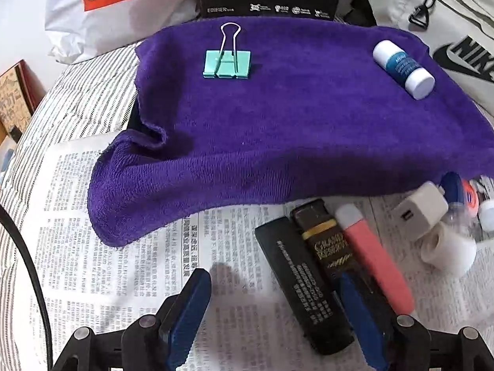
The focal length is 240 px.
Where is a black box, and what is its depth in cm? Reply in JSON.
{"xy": [306, 287], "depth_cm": 11.6}
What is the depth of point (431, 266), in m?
0.139
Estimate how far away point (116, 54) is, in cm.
22.5
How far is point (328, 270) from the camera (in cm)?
12.2
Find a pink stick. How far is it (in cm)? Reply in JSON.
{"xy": [374, 255], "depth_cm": 12.8}
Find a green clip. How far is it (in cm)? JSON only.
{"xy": [225, 62], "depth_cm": 18.6}
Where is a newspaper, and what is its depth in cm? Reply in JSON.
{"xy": [239, 370], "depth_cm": 10.2}
